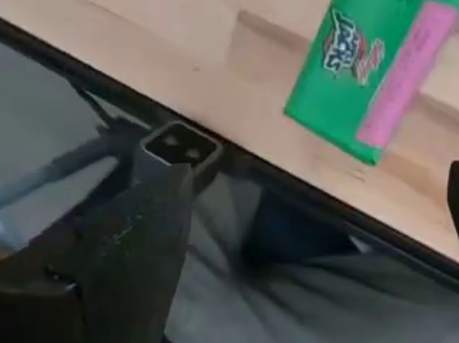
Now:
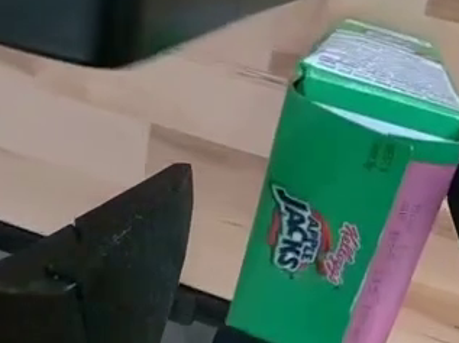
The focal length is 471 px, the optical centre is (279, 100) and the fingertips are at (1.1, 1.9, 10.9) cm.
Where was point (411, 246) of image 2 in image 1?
[419, 63]
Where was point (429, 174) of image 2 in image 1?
[438, 11]
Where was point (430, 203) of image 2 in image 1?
[437, 34]
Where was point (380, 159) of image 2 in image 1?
out of view
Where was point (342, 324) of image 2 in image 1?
[361, 114]
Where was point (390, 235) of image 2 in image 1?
[405, 52]
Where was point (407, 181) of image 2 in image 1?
[422, 14]
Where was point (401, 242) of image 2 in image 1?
[412, 58]
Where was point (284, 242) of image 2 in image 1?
[333, 50]
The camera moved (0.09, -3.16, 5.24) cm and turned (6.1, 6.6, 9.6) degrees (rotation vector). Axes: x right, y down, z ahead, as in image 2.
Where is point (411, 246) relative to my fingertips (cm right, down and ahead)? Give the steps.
Match in image 1: (419, 63)
Lens distortion: small
With the camera's turn undone = (419, 63) rotated by (-6.1, -6.6, -9.6) degrees = (358, 96)
Disparity in y = 96 - 246 = -150 px
Pixels from centre = 96 - 100 = -4 px
Depth = (focal length · move down - pixels from centre · move ahead) / disparity = (471 · (-3.16) - (-4) · 5.24) / (-150) = (-1488.36 - (-20.96)) / (-150) = -1467.4 / (-150) = 9.8 cm
Right of the camera = (x - centre x) · depth / focal length = (411 - 279) · 9.8 / 471 = 2.7 cm
Down from the camera = (y - centre y) · depth / focal length = (246 - 100) · 9.8 / 471 = 3.0 cm
Offset = (right, down, depth) - fingertips = (2.7, 3.0, 9.8) - (1.1, 1.9, 10.9) = (1.6, 1.1, -1.1) cm
Would the fingertips close on that exact spot? yes
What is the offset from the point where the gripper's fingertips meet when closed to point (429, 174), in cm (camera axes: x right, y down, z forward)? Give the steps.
Match in image 1: (438, 11)
Lens distortion: small
With the camera's turn undone = (438, 11) rotated by (-6.1, -6.6, -9.6) degrees = (366, 44)
Disparity in y = 44 - 174 = -130 px
Pixels from centre = 44 - 100 = -56 px
Depth = (focal length · move down - pixels from centre · move ahead) / disparity = (471 · (-3.16) - (-56) · 5.24) / (-130) = (-1488.36 - (-293.44)) / (-130) = -1194.92 / (-130) = 9.2 cm
Right of the camera = (x - centre x) · depth / focal length = (429 - 279) · 9.2 / 471 = 2.9 cm
Down from the camera = (y - centre y) · depth / focal length = (174 - 100) · 9.2 / 471 = 1.4 cm
Offset = (right, down, depth) - fingertips = (2.9, 1.4, 9.2) - (1.1, 1.9, 10.9) = (1.8, -0.5, -1.7) cm
Would the fingertips close on that exact spot? yes
